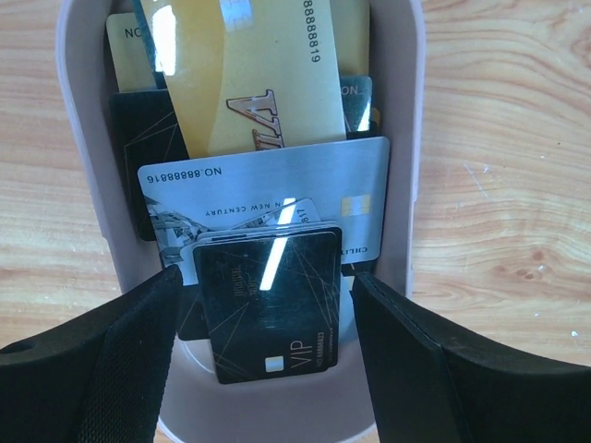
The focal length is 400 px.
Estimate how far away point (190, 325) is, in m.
0.17
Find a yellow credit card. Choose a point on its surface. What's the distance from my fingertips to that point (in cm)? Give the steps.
Where the fingertips would meet: pixel (267, 275), depth: about 14.9 cm
Yellow credit card: pixel (247, 64), depth: about 12.4 cm
Forward = object depth - fingertip depth = 12.4 - 14.9 = -2.5 cm
Right of the fingertips: about -0.6 cm
Down from the fingertips: about -6.9 cm
Total distance = sqrt(forward^2 + right^2 + down^2) = sqrt((-2.5)^2 + (-0.6)^2 + (-6.9)^2) = 7.4 cm
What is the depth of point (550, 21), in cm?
15.2
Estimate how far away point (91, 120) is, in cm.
11.7
